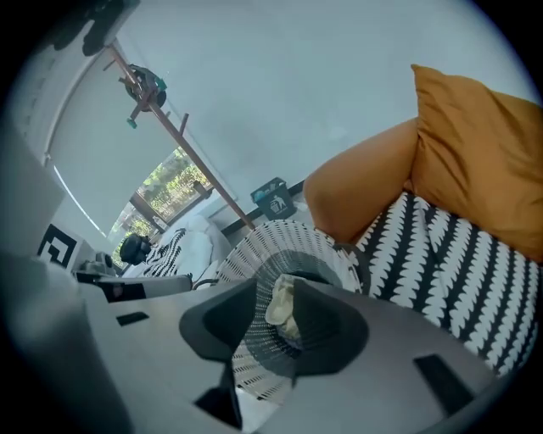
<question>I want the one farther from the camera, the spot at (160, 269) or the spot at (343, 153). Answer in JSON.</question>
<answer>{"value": "spot at (160, 269)"}</answer>
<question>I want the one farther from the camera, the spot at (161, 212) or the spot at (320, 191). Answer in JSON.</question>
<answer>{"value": "spot at (161, 212)"}</answer>
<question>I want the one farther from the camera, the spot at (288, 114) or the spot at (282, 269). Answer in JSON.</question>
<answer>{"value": "spot at (288, 114)"}</answer>
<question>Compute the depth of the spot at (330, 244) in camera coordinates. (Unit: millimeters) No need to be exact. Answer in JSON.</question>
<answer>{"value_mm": 262}</answer>
